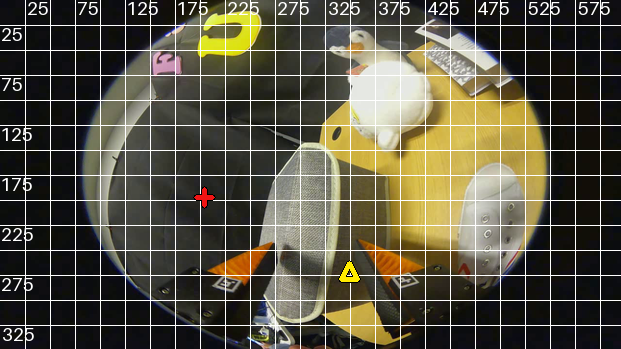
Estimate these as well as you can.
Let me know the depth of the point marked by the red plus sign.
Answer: 0.735 metres
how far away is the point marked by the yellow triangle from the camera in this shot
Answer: 0.160 metres
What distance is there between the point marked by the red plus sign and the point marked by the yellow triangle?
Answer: 0.884 metres
